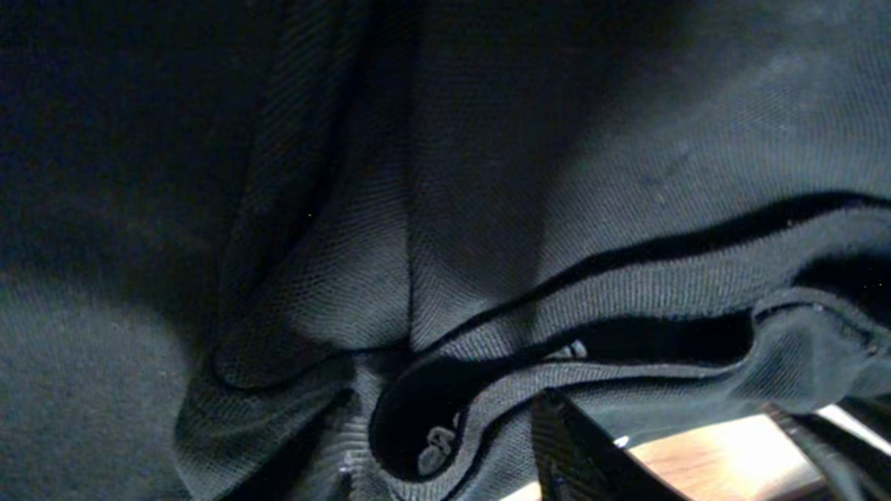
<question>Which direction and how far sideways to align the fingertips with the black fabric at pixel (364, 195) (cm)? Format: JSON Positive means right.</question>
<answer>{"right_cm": -1.3}</answer>
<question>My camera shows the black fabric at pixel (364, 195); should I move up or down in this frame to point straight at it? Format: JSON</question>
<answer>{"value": "up"}</answer>
